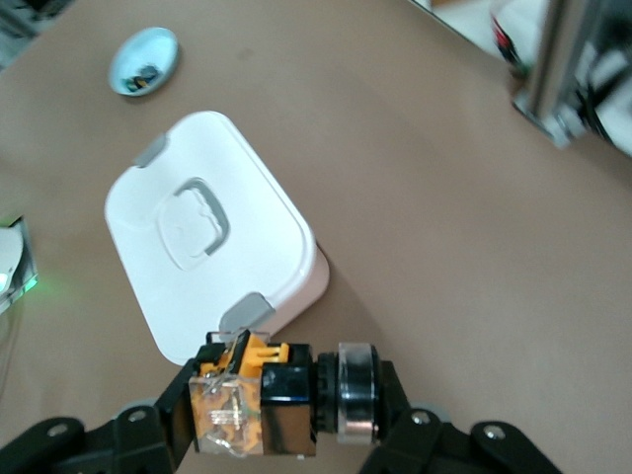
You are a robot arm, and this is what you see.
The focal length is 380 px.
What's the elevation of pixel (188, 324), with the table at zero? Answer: 136 millimetres
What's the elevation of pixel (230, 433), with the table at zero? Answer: 404 millimetres
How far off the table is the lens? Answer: 528 millimetres
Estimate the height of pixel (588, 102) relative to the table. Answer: 43 millimetres
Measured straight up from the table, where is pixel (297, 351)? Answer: 395 millimetres
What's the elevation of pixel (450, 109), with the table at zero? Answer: 0 millimetres
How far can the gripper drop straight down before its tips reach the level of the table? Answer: 369 millimetres
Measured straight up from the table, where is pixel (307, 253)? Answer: 133 millimetres
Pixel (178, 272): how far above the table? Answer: 136 millimetres
